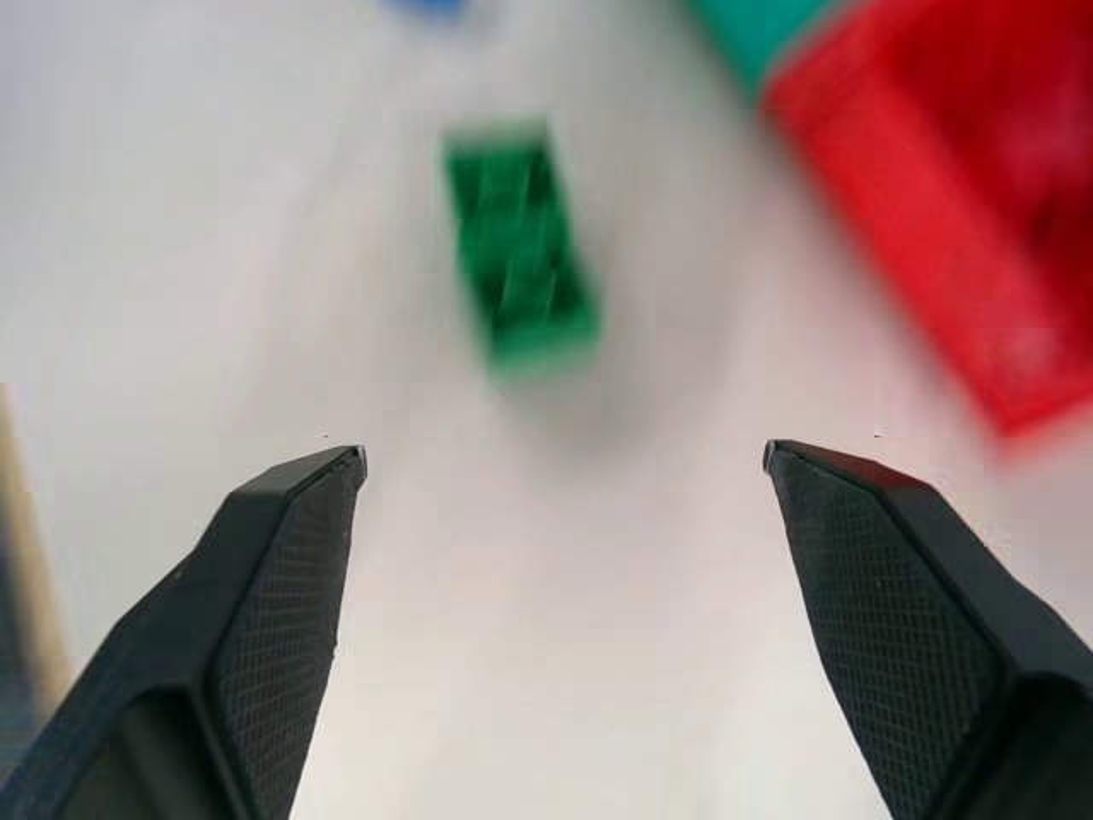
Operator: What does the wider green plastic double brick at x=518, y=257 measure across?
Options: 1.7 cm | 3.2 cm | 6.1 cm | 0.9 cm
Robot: 3.2 cm
